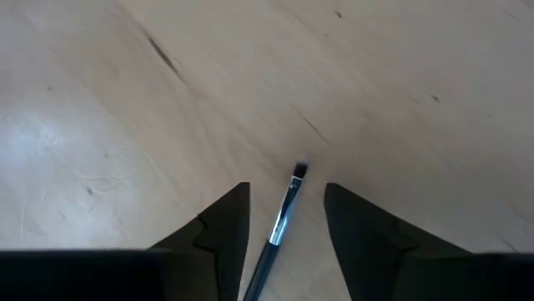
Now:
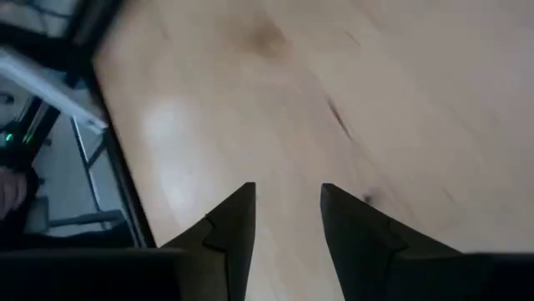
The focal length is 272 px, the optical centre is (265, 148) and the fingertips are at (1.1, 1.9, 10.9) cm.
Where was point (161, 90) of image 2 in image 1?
out of view
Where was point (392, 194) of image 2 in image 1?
[251, 147]
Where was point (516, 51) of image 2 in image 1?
out of view
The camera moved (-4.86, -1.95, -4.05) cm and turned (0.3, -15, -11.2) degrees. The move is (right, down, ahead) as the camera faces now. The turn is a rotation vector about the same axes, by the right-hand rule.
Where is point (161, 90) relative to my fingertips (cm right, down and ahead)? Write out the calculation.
Match in image 1: out of view, so can't triangulate
Estimated depth ≈ 28.2 cm
Right of the camera = (x - centre x) * depth / focal length = (161 - 265) * 28.2 / 272 = -10.8 cm
Down from the camera = (y - centre y) * depth / focal length = (90 - 148) * 28.2 / 272 = -6.0 cm
Offset = (right, down, depth) - fingertips = (-10.8, -6.0, 28.2) - (1.1, 1.9, 10.9) = (-11.9, -7.9, 17.3) cm
Between the fingers? no
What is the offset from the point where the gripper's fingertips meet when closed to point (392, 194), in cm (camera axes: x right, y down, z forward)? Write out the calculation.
Match in image 1: (251, 147)
Lens distortion: small
Corrected for the turn = (251, 147) rotated by (-0.3, 15, 11.2) degrees = (323, 153)
Shift in x = 323 - 392 = -69 px
Pixels from centre = 323 - 265 = 58 px
Depth = (focal length * move right - pixels from centre * move ahead) / shift = (272 * (-4.86) - 58 * (-4.05)) / (-69) = (-1321.92 - (-234.9)) / (-69) = -1087.02 / (-69) = 15.8 cm
Right of the camera = (x - centre x) * depth / focal length = (392 - 265) * 15.8 / 272 = 7.4 cm
Down from the camera = (y - centre y) * depth / focal length = (194 - 148) * 15.8 / 272 = 2.7 cm
Offset = (right, down, depth) - fingertips = (7.4, 2.7, 15.8) - (1.1, 1.9, 10.9) = (6.3, 0.8, 4.9) cm
Between the fingers? no
